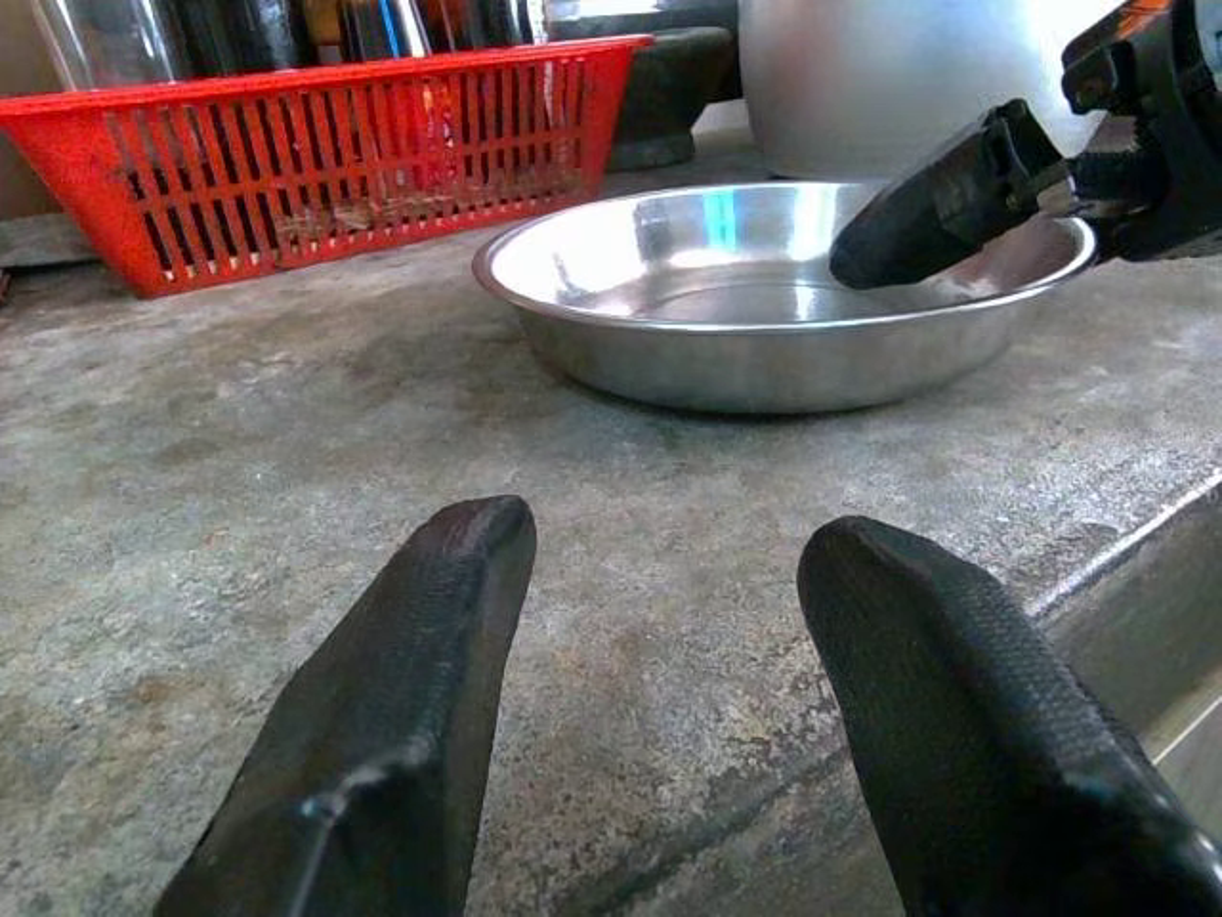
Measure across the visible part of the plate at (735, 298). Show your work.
Physical size ≈ 12.4 cm
Endpoints: (513, 306), (1052, 289)
Size in the image = √((1052 - 513)² + (306 - 289)²) = 539 px
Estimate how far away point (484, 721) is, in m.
0.086
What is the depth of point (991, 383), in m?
0.200
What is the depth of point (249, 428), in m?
0.216
